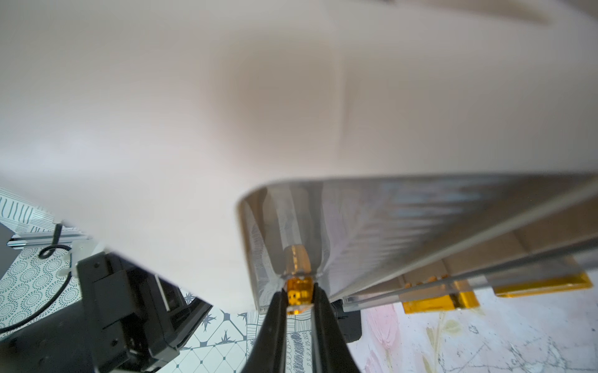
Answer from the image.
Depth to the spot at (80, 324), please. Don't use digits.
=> thirteen centimetres
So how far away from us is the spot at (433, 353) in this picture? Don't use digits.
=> twenty-eight centimetres
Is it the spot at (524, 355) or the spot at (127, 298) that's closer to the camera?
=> the spot at (127, 298)
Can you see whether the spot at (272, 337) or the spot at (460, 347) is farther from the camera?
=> the spot at (460, 347)
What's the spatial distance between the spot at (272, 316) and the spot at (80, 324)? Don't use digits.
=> thirteen centimetres
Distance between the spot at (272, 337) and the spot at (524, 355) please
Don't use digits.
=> twenty-six centimetres
